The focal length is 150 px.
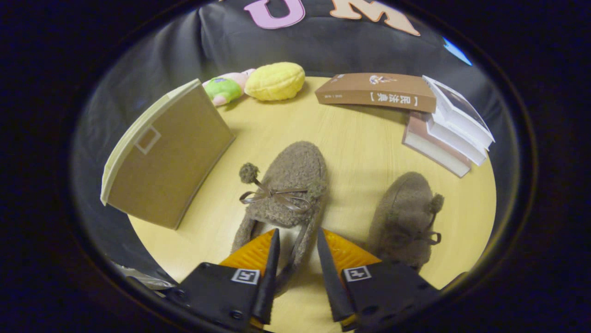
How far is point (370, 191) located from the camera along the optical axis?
0.213 meters

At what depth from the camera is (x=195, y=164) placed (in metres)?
0.231

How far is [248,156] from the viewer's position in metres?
0.283

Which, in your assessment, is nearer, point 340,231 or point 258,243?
point 258,243

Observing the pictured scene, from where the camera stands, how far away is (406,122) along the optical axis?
256mm

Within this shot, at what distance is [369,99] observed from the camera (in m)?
0.255

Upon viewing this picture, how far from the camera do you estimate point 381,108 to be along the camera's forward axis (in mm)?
297

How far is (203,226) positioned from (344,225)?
23.7cm

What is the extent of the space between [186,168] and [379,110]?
1.409 feet

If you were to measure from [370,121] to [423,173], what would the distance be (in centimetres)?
16.3

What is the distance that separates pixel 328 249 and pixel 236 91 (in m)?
0.489

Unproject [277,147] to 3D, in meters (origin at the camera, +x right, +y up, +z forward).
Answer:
(-0.041, 0.053, 0.282)

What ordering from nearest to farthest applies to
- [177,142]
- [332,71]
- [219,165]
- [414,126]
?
[177,142] < [414,126] < [219,165] < [332,71]

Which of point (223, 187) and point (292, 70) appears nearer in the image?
point (223, 187)

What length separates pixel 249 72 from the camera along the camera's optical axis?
431 mm

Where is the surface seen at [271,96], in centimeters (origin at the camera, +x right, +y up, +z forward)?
(-6.9, 21.5, 32.7)

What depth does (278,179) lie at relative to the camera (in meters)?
0.173

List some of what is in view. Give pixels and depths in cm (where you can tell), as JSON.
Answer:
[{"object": "brown book", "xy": [376, 91], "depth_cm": 23.0}, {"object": "pompom", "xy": [248, 172], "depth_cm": 15.1}, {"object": "wooden table", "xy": [360, 138], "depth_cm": 26.3}, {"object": "storage box", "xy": [168, 155]}, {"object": "yellow plush toy", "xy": [275, 81], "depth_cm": 29.2}, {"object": "ribbon bow", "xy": [277, 196]}]
